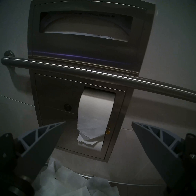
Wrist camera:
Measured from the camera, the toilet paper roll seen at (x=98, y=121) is 0.354 m away.
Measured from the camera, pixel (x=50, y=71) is 0.301 m away.
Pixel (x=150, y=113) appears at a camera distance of 0.376 m.
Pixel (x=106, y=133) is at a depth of 0.419 m.
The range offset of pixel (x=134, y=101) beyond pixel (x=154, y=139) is 0.296 m.
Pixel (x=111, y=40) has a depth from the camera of 0.285 m.
